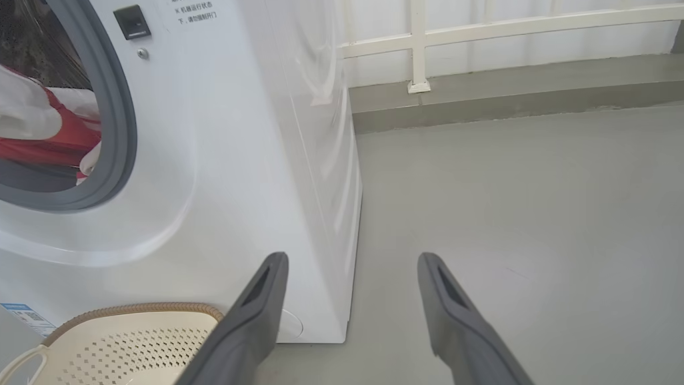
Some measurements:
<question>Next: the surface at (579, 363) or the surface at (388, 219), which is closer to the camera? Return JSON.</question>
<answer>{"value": "surface at (579, 363)"}</answer>
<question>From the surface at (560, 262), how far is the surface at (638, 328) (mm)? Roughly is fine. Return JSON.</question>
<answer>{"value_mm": 128}</answer>
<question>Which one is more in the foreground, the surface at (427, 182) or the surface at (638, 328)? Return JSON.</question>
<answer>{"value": "surface at (638, 328)"}</answer>
